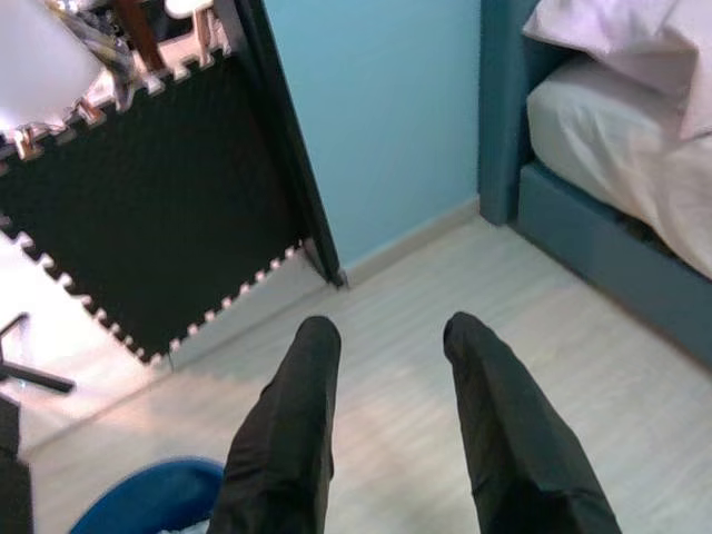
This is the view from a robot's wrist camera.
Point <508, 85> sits 87.1 cm from the camera.
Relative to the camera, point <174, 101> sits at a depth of 79.6 cm.
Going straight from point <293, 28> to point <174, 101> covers 26.0 cm.
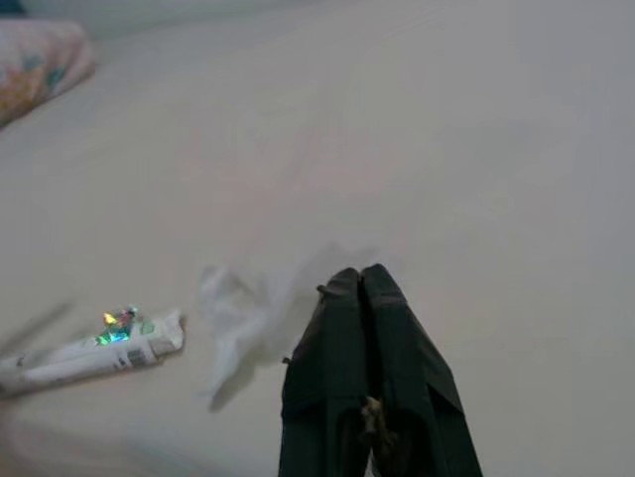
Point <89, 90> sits 78.8 cm from the camera.
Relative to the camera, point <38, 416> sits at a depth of 25.1 cm.
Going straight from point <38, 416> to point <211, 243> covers 15.6 cm.
